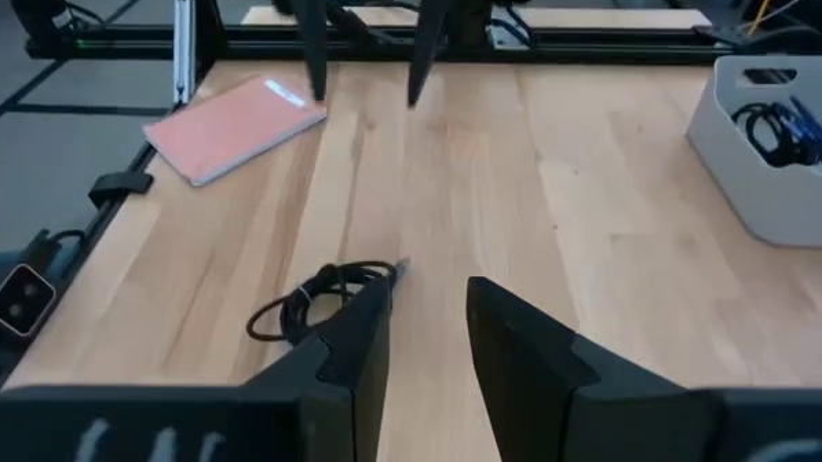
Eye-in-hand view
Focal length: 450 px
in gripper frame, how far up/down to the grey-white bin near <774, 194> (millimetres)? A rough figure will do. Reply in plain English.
Move 53 millimetres down.
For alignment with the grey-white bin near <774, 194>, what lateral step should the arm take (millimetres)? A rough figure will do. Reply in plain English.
Probably 307 millimetres right.
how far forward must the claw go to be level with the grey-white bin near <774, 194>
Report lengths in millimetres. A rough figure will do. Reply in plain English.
247 millimetres.
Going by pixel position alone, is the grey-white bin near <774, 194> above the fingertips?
Yes.
